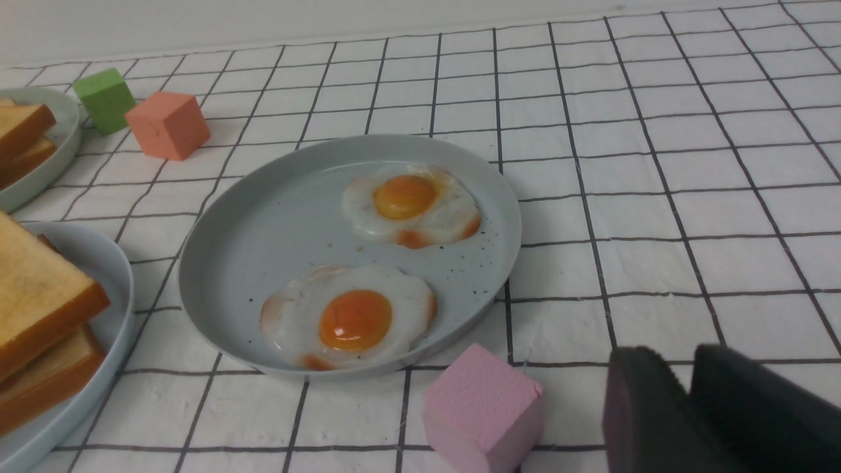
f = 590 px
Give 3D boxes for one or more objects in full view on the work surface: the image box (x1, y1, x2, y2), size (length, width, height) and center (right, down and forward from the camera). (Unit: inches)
gray round plate: [178, 135, 522, 380]; [7.1, 6.9, 0.6]; [-1.4, 0.1, 13.3] in

